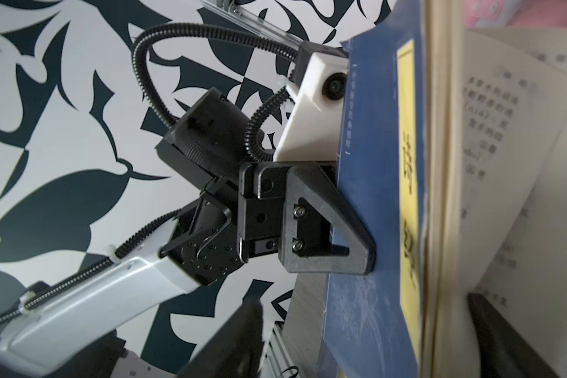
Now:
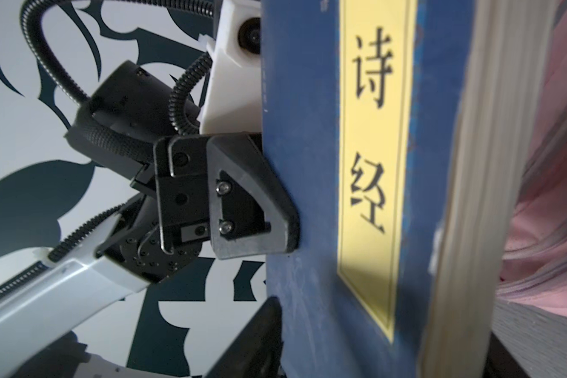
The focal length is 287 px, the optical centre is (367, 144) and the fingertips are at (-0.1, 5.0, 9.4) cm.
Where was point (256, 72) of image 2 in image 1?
[333, 116]
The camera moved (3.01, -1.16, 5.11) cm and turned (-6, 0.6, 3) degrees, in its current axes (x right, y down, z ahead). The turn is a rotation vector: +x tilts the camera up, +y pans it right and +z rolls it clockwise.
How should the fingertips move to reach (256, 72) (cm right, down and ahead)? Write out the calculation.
Same point in image 1: (333, 116)
Lens distortion: small
Without the rotation = (333, 116) rotated by (6, -0.6, -3) degrees = (327, 87)
Shift in x = 327 - 256 = 71 px
Pixels from centre = 327 - 367 = -40 px
Depth = (focal length × move right - pixels from centre × move ahead) / shift = (287 × 3.01 - (-40) × 5.11) / 71 = (863.87 - (-204.4)) / 71 = 1068.27 / 71 = 15.0 cm
Right of the camera ≈ -5.9 cm
Down from the camera ≈ -3.6 cm
From the fingertips = (right, down, depth) - fingertips = (-5.9, -3.6, 15.0) - (-0.1, 5.0, 9.4) = (-5.8, -8.6, 5.6) cm
Between the fingers? no
